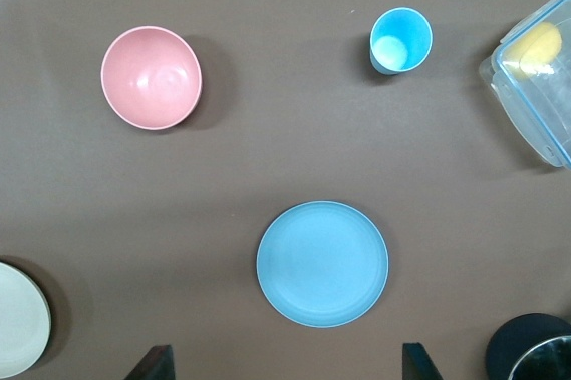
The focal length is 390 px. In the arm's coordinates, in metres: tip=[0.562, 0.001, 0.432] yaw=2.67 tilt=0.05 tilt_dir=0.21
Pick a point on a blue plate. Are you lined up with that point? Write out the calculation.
Blue plate: pixel (323, 259)
Where the gripper would land: (316, 205)
Error right in the image ~ 0.010 m
Error up in the image ~ -0.086 m
Image right, in the arm's axes = (cos(yaw), sin(yaw)) = (cos(2.67), sin(2.67)) = (-0.891, 0.454)
Image up, in the arm's axes = (-sin(yaw), cos(yaw)) = (-0.454, -0.891)
Move = error right * image right + error up * image up = 0.010 * (-0.891, 0.454) + (-0.086) * (-0.454, -0.891) = (0.030, 0.081) m
Goal = tip + move = (0.562, 0.001) + (0.030, 0.081) = (0.592, 0.082) m
Length of the move = sqrt(0.030**2 + 0.081**2) = 0.086 m
Lined up (within 0.02 m)? 0.086 >= 0.02, so no
